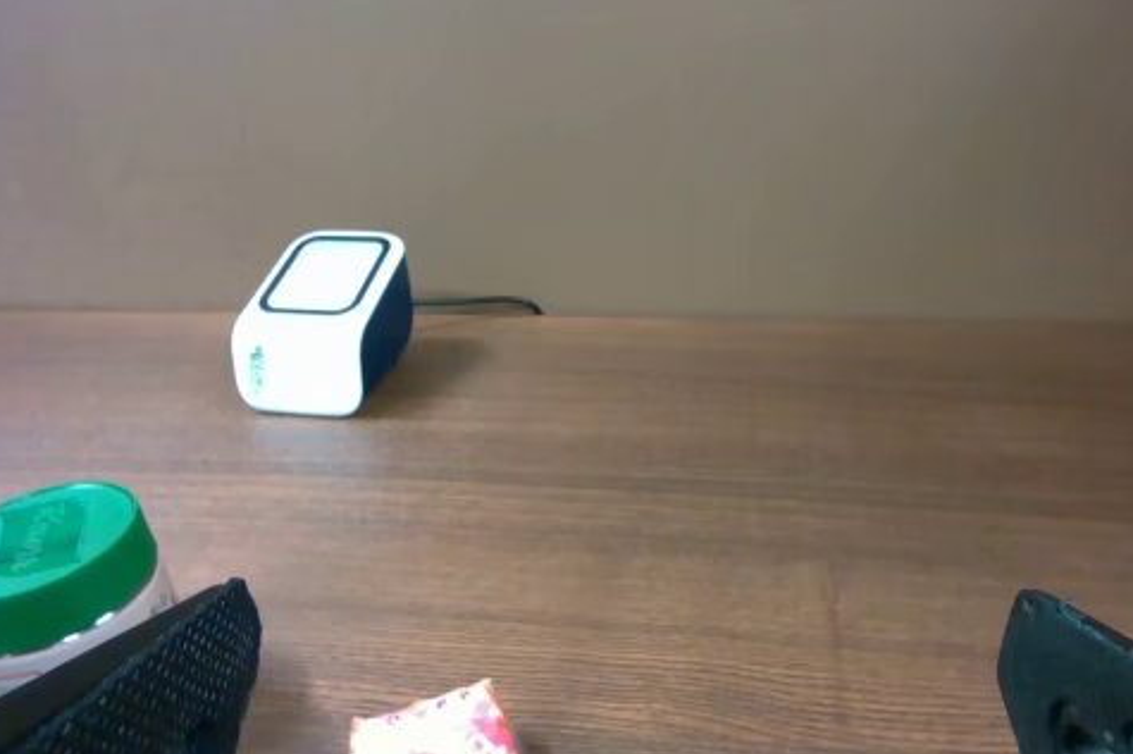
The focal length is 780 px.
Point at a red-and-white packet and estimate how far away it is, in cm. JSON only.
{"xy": [449, 733], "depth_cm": 25.6}
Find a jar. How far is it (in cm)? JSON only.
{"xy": [41, 581], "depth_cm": 25.1}
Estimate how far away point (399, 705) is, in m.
0.30
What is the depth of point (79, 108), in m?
0.60
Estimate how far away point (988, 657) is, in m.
0.32
